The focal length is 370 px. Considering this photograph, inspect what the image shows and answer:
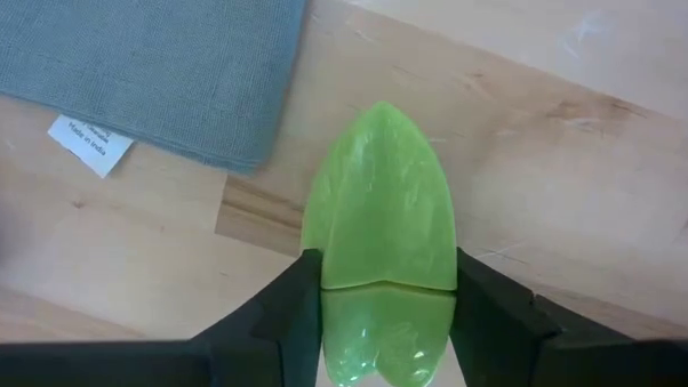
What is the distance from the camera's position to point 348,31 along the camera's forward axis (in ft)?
0.373

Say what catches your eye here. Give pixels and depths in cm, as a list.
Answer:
- grey cloth (140,59): 10.5 cm

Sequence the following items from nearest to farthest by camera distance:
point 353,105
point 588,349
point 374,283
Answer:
point 588,349, point 374,283, point 353,105

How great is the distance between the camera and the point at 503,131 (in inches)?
4.72

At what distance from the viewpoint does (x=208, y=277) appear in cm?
14.0

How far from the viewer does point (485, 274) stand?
0.084 meters

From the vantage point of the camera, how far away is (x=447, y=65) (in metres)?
0.115

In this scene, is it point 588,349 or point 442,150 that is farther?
point 442,150

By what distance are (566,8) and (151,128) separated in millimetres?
128

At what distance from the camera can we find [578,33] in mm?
111

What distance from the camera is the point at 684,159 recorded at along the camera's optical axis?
11.9cm

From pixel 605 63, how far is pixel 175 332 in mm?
180

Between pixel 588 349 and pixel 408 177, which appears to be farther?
pixel 408 177

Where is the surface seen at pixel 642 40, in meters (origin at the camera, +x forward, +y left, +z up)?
(0.111, -0.091, 0.046)

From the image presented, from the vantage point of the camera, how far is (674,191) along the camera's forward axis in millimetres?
122

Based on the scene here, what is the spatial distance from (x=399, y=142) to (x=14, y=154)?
0.135 m

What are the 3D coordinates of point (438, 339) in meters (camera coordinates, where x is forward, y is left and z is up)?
(0.095, -0.024, -0.038)

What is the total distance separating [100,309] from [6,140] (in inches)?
2.75
